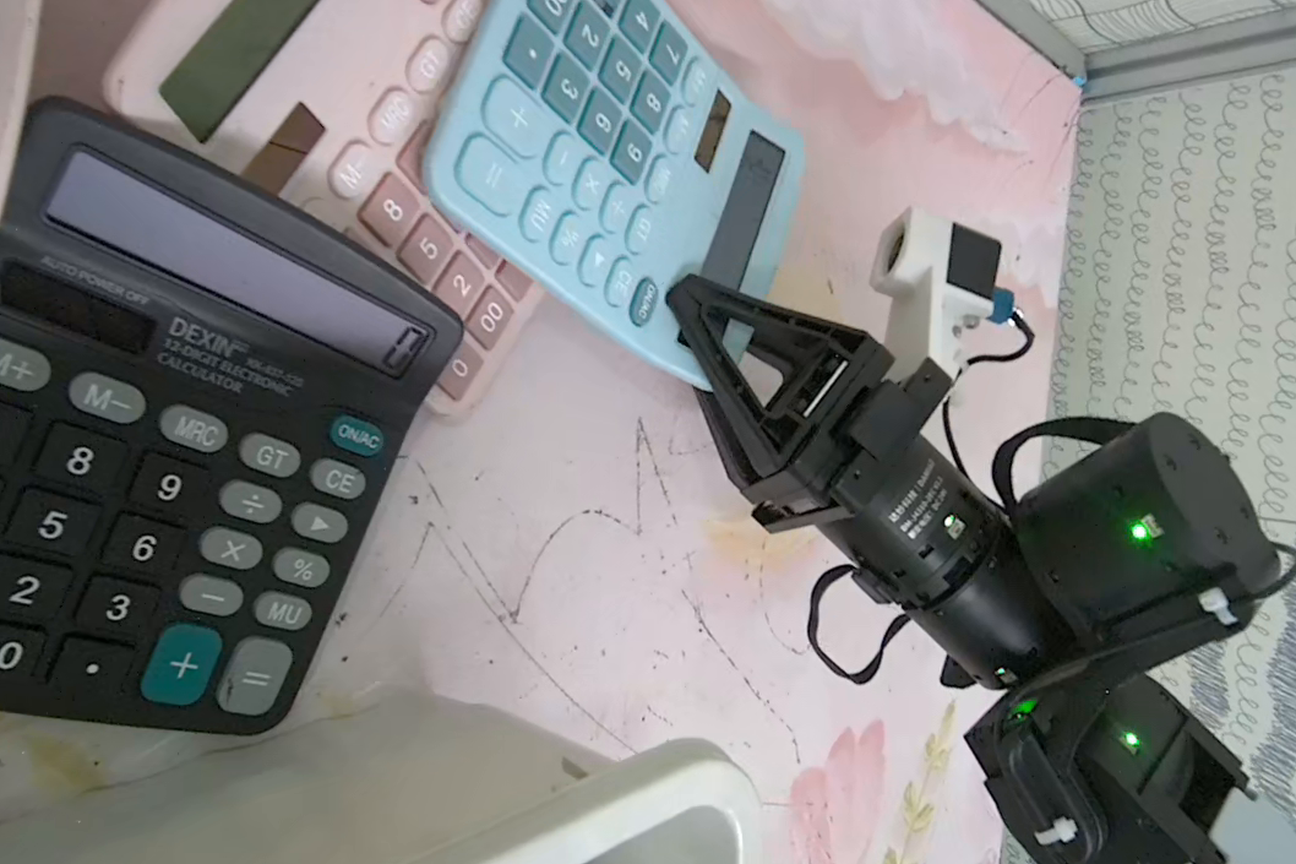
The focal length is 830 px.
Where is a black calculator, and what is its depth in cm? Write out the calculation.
Location: (167, 380)
Edges: (16, 711), (259, 190)
Apparent span = √((259 - 16)² + (711 - 190)²) = 575 px
Actual span ≈ 14.6 cm
Depth = focal length · actual span / apparent span = 830 · 14.6 / 575 = 21.1 cm
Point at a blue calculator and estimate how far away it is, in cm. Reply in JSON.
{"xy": [608, 161], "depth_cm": 31.1}
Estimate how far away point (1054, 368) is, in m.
0.758
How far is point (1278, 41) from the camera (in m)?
0.617
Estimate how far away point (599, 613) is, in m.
0.372
